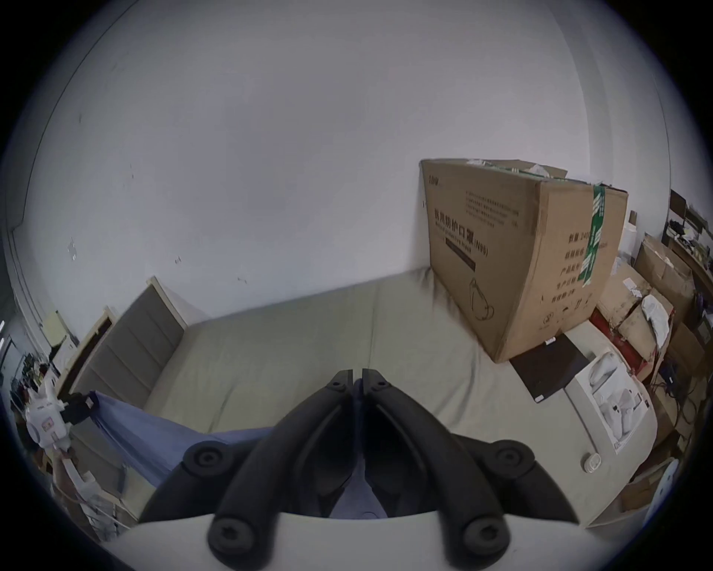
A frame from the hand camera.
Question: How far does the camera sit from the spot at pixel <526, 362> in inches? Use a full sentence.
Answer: The depth at the spot at pixel <526, 362> is 18.7 inches.

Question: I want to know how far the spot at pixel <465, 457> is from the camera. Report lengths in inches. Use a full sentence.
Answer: The estimated depth of the spot at pixel <465, 457> from the camera is 1.7 inches.

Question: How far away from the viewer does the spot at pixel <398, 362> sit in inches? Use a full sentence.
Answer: Along the camera's viewing axis, the spot at pixel <398, 362> is 23.9 inches out.

